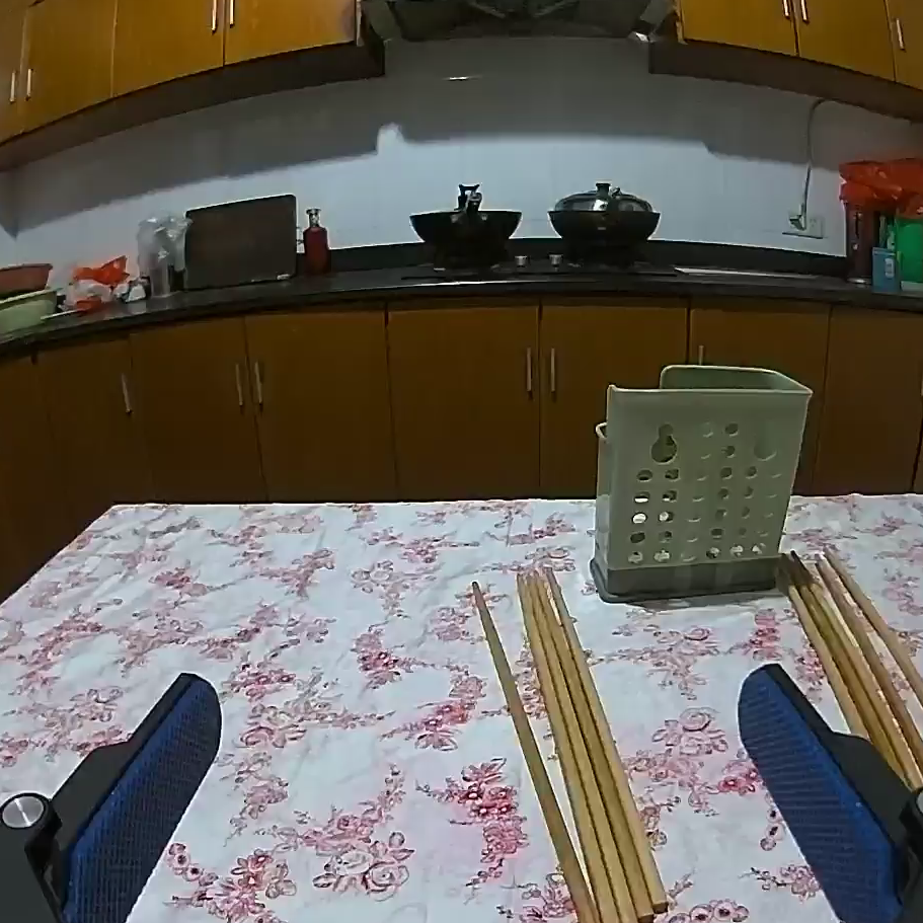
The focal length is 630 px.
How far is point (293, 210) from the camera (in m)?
1.90
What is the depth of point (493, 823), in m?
0.25
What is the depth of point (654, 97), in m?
1.75
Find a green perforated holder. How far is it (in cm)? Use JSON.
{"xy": [701, 497], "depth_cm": 38.4}
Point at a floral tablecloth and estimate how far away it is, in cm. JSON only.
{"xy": [301, 609], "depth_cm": 40.6}
